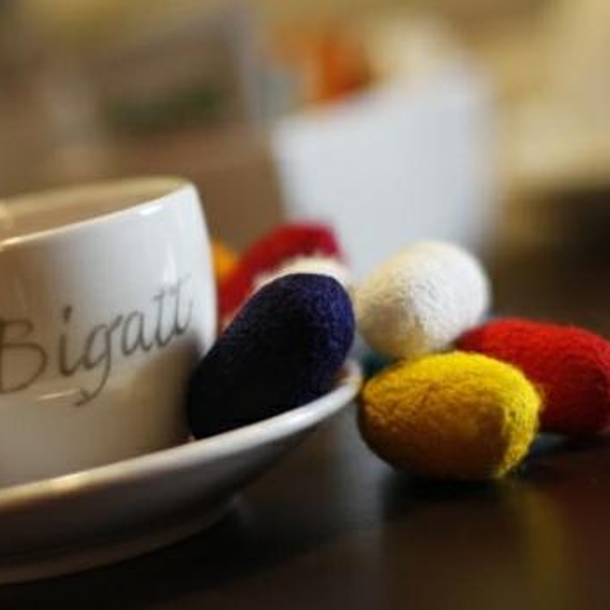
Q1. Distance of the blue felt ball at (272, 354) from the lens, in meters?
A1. 0.507 meters.

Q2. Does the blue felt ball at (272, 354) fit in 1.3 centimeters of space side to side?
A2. No.

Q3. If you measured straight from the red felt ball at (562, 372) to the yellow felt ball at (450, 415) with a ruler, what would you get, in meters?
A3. 0.036 meters.

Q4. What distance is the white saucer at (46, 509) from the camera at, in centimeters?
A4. 48.3 centimeters.

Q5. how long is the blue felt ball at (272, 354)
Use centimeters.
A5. 4.6 centimeters.

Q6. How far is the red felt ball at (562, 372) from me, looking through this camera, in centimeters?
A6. 52.6 centimeters.

